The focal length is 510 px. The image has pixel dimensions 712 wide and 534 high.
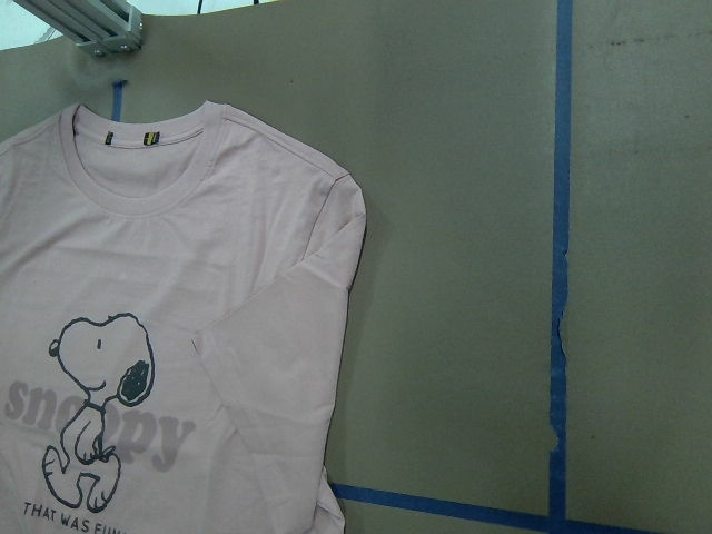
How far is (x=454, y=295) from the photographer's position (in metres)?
0.367

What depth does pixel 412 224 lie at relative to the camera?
15.15 inches

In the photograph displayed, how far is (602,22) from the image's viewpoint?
36.0 cm

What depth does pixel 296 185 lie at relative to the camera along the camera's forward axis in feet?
1.376

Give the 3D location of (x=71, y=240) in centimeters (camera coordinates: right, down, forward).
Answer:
(-27.2, -2.3, 49.0)

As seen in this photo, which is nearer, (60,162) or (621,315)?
(621,315)

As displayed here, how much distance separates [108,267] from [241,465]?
0.718ft

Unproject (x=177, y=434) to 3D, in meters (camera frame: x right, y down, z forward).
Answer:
(-0.147, 0.139, 0.421)

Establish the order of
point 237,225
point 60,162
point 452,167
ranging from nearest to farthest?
point 452,167 → point 237,225 → point 60,162

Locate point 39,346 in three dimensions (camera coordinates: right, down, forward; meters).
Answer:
(-0.299, 0.076, 0.483)

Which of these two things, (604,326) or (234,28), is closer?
(604,326)

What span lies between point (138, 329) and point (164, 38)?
273 millimetres

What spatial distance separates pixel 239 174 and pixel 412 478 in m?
0.278

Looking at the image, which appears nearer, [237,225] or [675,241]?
[675,241]

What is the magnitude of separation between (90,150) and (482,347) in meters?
0.409

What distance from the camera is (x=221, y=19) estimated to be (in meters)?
0.469

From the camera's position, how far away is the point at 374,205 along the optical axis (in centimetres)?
39.7

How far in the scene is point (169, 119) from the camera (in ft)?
1.553

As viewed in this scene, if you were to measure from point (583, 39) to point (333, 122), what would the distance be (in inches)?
7.59

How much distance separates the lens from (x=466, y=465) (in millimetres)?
347

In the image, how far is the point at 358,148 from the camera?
0.408m

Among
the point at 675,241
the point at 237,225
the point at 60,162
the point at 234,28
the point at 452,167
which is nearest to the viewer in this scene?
the point at 675,241

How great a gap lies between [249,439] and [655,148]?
13.93 inches
